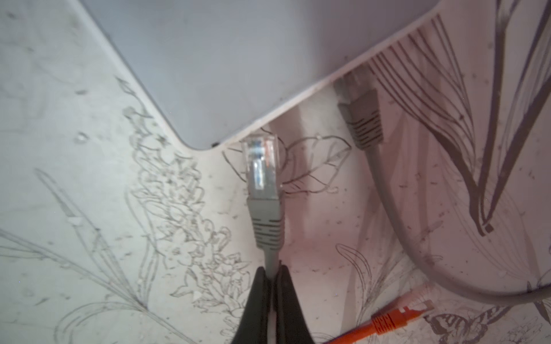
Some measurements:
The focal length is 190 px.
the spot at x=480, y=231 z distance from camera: 134 millimetres.
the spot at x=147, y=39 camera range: 70 millimetres.
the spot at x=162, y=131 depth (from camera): 81 millimetres.
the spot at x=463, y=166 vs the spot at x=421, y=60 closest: The spot at x=421, y=60.
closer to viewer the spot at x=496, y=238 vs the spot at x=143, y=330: The spot at x=143, y=330.
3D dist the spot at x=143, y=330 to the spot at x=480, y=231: 225 millimetres.
